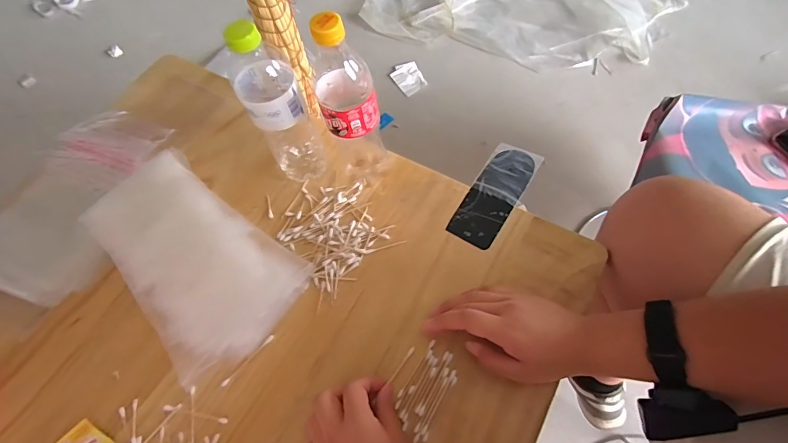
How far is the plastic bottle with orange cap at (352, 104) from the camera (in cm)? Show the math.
Opposite edges: (323, 11), (368, 175)
Real span ~ 19.5 cm
Span in pixels = sqrt((368 - 323)**2 + (175 - 11)**2) = 170 px
Focal length ~ 410 px
Distance = focal length * real span / span in pixels = 410 * 19.5 / 170 = 47.0 cm
